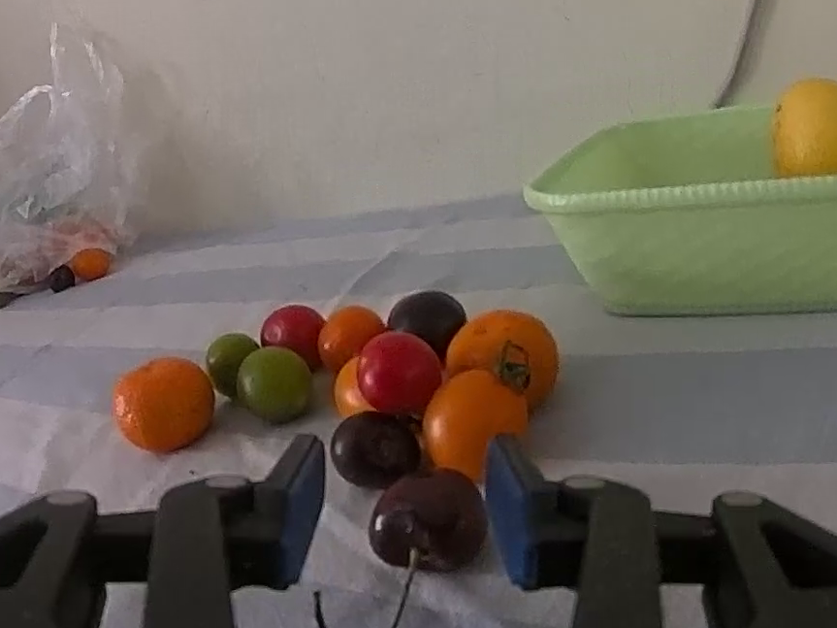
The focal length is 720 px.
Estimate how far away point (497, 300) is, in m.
0.326
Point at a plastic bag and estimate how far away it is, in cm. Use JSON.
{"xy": [48, 184], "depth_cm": 59.5}
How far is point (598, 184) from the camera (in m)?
0.347
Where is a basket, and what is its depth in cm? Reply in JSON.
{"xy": [668, 215], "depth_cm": 23.5}
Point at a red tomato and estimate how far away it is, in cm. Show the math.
Pixel: (399, 369)
Opposite edges: (358, 370), (442, 376)
Span in pixels = sqrt((442 - 358)**2 + (376 - 370)**2) = 84 px
Physical span ~ 2.5 cm
Distance from the camera = focal length * physical span / span in pixels = 720 * 2.5 / 84 = 21.4 cm
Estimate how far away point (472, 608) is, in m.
0.163
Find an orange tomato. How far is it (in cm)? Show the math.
Pixel: (496, 343)
Opposite edges: (460, 331), (557, 374)
Span in pixels = sqrt((557 - 460)**2 + (374 - 331)**2) = 106 px
Physical span ~ 3.5 cm
Distance from the camera = focal length * physical span / span in pixels = 720 * 3.5 / 106 = 23.8 cm
